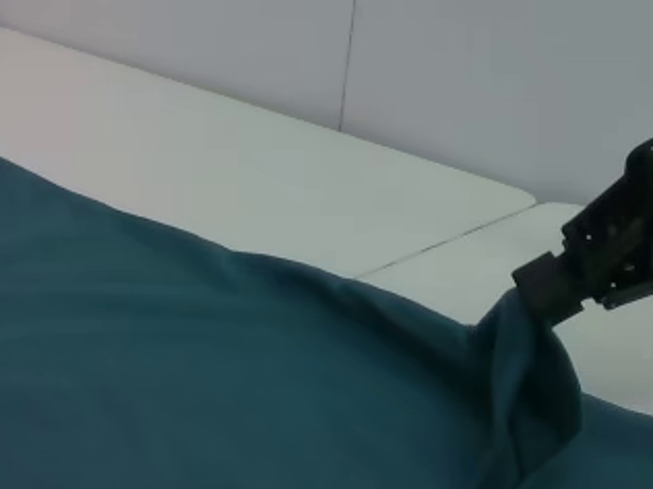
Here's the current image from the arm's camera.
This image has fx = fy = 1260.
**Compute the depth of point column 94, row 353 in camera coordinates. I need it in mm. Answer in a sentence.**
Point column 94, row 353 sits 569 millimeters from the camera.

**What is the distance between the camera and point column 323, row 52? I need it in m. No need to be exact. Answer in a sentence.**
From the lens, point column 323, row 52 is about 1.01 meters away.

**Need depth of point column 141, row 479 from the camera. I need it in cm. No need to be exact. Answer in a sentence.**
The z-distance from the camera to point column 141, row 479 is 47 centimeters.

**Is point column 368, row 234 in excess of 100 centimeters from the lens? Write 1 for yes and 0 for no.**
0

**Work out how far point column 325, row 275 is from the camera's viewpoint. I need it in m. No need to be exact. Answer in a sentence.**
The z-distance from the camera to point column 325, row 275 is 0.66 meters.

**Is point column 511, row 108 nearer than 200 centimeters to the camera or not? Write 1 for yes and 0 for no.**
1

